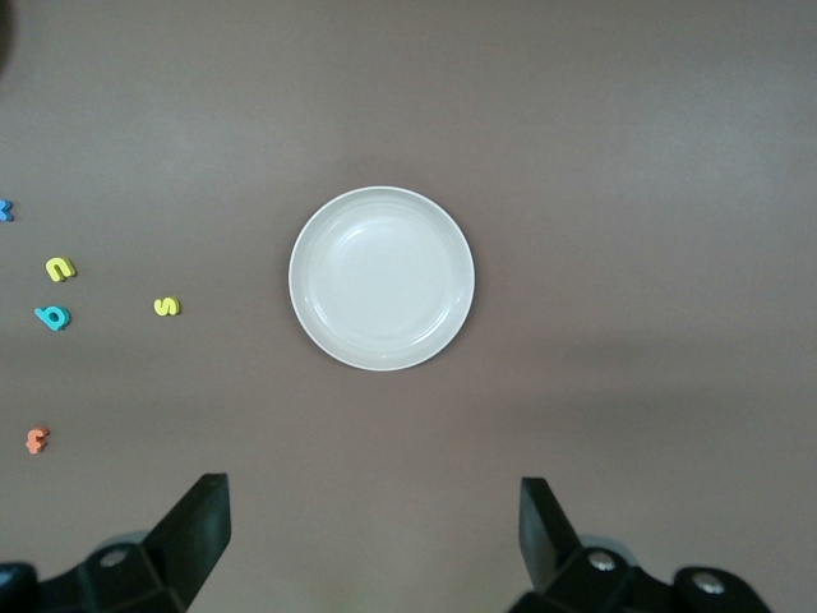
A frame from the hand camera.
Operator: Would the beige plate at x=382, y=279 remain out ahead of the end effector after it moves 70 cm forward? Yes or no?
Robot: No
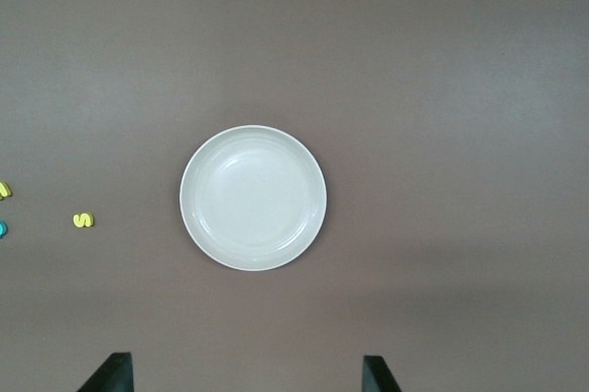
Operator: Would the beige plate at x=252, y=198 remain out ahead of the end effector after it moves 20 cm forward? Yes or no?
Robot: Yes
